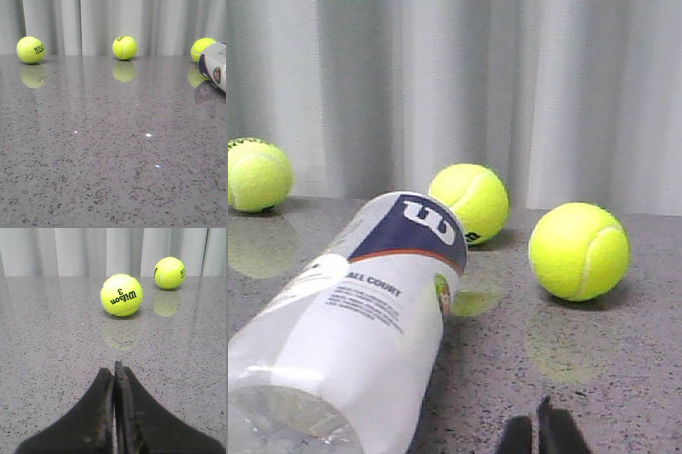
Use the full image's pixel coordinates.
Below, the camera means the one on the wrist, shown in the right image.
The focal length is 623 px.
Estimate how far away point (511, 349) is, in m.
0.35
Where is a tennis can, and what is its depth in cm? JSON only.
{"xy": [336, 368], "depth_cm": 20.4}
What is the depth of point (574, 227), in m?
0.40
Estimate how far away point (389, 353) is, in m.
0.23
